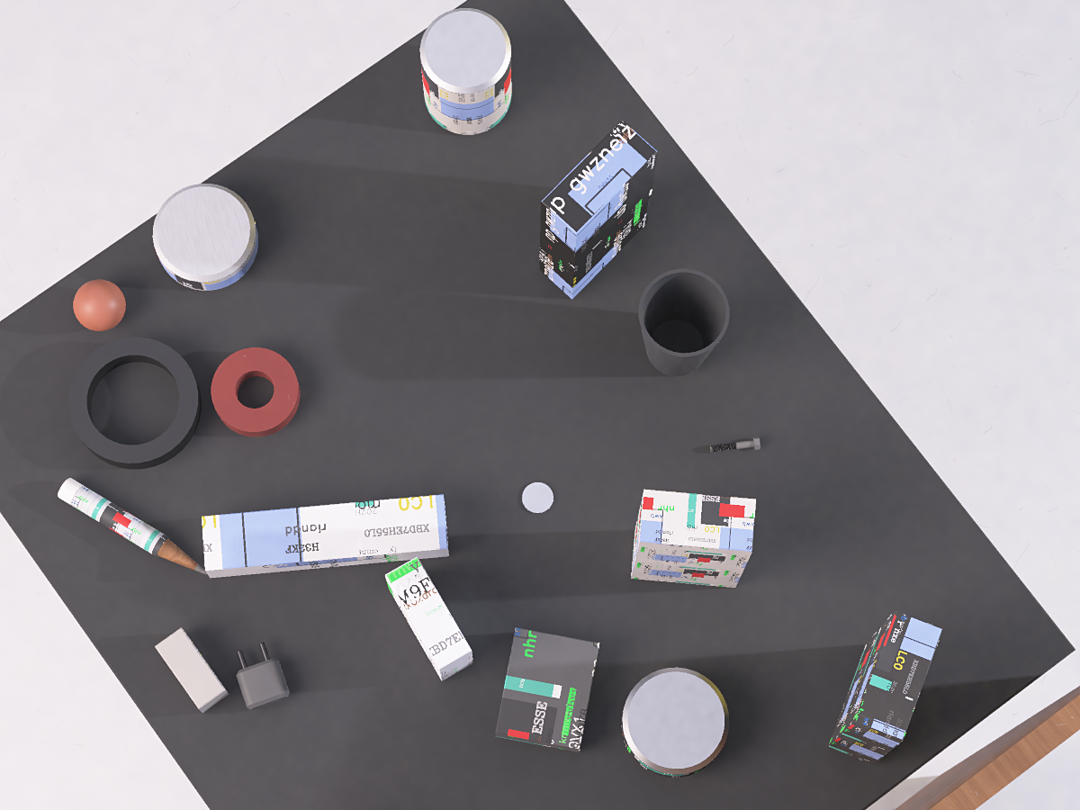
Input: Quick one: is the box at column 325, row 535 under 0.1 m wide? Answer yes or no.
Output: Yes
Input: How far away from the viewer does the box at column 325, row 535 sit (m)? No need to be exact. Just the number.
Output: 2.2
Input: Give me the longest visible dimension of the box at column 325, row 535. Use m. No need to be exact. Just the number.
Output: 0.2
